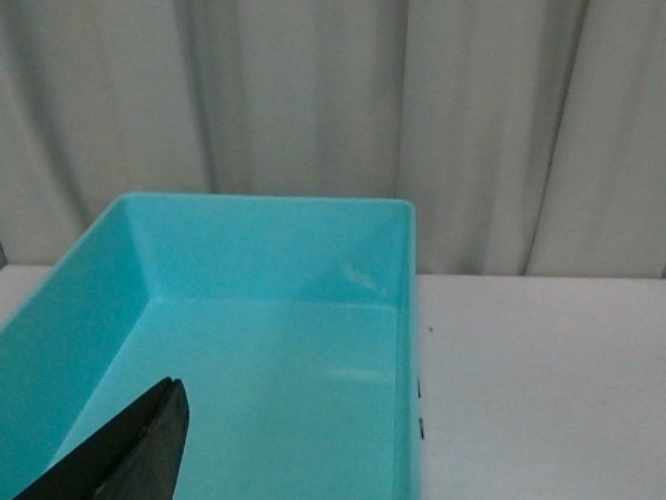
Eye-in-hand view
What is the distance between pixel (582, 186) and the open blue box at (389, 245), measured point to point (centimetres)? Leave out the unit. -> 17.5
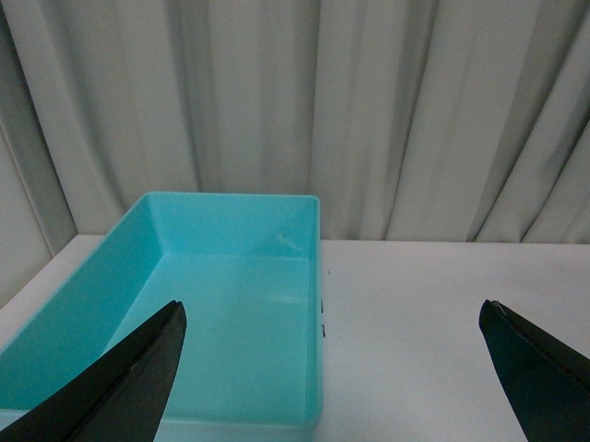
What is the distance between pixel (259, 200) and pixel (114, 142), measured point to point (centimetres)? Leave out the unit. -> 22.3
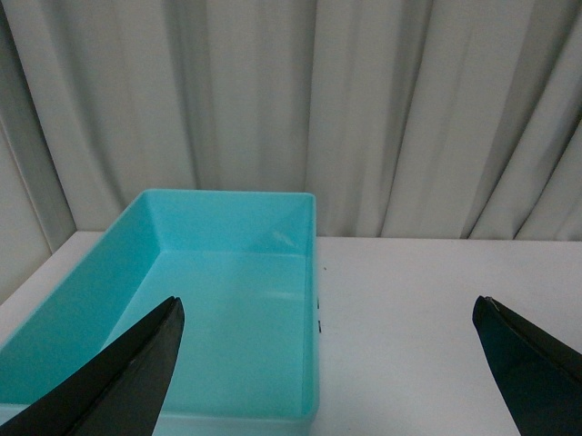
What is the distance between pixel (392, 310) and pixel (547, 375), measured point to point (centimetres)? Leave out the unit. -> 39.9
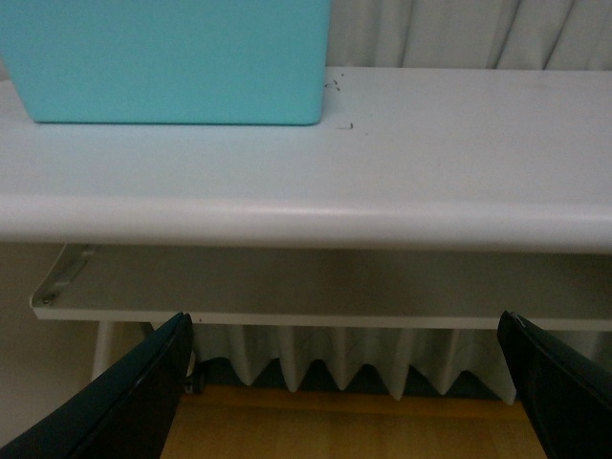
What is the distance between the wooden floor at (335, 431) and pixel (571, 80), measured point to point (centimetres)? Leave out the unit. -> 78.3
